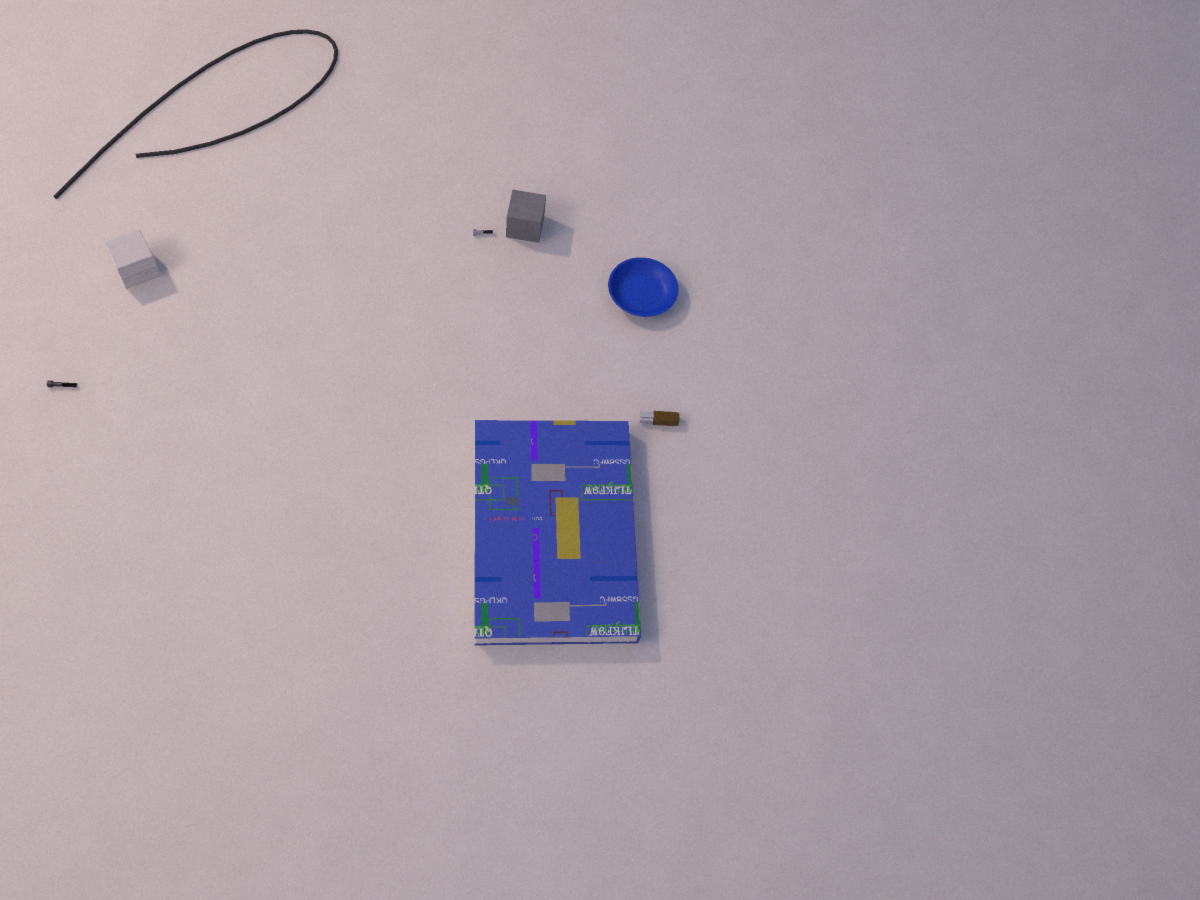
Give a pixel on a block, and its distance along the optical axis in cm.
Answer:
(525, 216), 144.9 cm

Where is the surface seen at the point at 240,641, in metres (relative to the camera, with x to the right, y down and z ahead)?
(-0.363, 0.193, 1.234)

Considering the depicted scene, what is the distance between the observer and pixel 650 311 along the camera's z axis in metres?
1.448

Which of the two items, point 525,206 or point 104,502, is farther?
point 525,206

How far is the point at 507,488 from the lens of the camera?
1.309 m

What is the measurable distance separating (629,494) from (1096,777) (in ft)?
1.840

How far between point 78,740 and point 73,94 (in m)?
0.812

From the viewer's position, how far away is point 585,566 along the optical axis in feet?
4.193

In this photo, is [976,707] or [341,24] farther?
[341,24]

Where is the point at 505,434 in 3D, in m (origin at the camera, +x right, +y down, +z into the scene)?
(-0.103, -0.017, 1.338)

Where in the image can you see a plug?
(660, 418)

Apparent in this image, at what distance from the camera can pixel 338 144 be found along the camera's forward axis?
4.993 feet

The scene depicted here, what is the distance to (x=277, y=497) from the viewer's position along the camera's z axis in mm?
1307

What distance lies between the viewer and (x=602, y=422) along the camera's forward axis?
4.446 feet

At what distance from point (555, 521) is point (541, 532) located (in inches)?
0.77

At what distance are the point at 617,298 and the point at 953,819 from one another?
2.230 ft

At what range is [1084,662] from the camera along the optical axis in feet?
4.291

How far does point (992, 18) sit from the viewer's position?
5.662ft

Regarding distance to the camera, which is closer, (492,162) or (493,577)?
(493,577)
